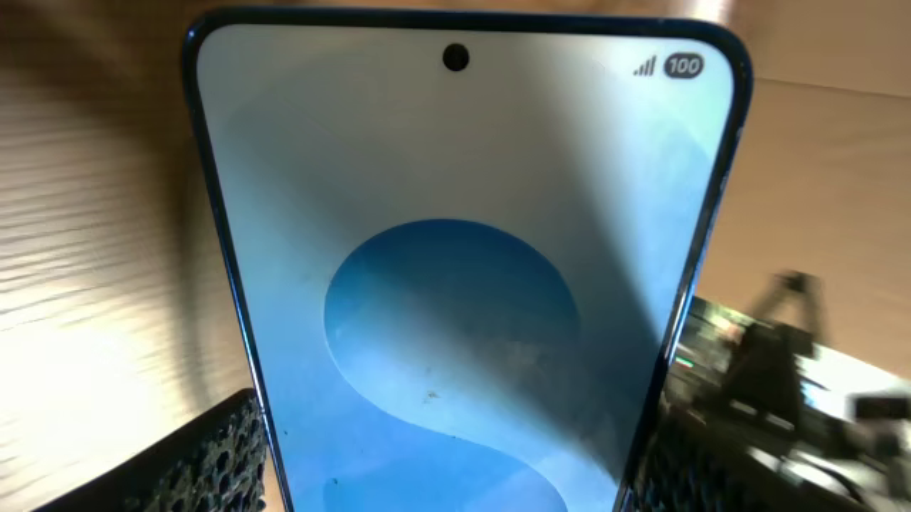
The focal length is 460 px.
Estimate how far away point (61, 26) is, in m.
0.112
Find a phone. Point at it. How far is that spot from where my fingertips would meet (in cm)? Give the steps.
Where the fingertips would meet: pixel (454, 420), depth ≈ 9.5 cm
Phone: pixel (466, 162), depth ≈ 7.0 cm
Ahead = object depth − fingertip depth = 7.0 − 9.5 = -2.5 cm
Right of the fingertips ≈ 0.2 cm
Down from the fingertips ≈ -4.8 cm
Straight-line distance = √(ahead² + right² + down²) = √((-2.5)² + 0.2² + (-4.8)²) = 5.4 cm
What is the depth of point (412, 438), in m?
0.091
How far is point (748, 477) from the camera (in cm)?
6.2
